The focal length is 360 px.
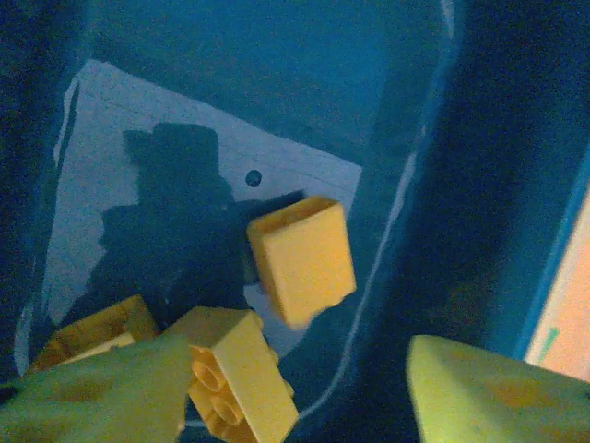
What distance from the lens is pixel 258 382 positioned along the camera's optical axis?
11.5 cm

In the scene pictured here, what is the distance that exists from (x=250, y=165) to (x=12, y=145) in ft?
0.24

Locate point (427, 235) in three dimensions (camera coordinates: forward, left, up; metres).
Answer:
(0.148, -0.055, -0.006)

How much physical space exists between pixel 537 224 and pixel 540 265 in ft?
0.04

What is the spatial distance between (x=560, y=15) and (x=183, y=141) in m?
0.13

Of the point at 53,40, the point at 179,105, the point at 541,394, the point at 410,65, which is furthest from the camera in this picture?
the point at 410,65

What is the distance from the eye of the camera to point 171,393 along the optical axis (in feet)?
0.28

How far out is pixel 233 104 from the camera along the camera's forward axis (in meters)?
0.13

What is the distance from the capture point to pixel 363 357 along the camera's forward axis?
0.531ft

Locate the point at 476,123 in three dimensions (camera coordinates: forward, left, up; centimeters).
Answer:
(13.9, -7.1, 3.8)

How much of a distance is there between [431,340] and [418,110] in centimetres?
10.3

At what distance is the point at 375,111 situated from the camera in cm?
14.7

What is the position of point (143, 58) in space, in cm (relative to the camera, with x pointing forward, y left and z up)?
(11.8, 5.0, 5.4)

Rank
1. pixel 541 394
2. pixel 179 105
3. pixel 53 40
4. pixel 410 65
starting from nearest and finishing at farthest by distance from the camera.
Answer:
pixel 541 394 → pixel 53 40 → pixel 179 105 → pixel 410 65

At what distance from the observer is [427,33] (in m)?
0.15

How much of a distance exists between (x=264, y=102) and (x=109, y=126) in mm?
54

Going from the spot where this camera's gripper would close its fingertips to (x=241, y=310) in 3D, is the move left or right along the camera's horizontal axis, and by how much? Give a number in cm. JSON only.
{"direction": "left", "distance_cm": 1.9}

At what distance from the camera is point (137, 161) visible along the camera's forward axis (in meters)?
0.12

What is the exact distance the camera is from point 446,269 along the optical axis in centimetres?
13.5

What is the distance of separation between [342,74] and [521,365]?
11.3 cm

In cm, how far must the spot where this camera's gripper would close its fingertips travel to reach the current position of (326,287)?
3.7

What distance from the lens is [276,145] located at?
0.14 m

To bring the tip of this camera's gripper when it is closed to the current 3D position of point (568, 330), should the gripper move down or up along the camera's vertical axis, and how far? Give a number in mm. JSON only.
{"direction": "down", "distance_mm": 30}

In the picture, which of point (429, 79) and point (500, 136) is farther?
point (429, 79)

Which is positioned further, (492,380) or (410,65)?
(410,65)

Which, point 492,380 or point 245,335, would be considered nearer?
point 492,380

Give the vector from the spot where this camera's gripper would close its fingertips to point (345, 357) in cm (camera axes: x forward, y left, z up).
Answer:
(7.0, -2.2, -2.8)
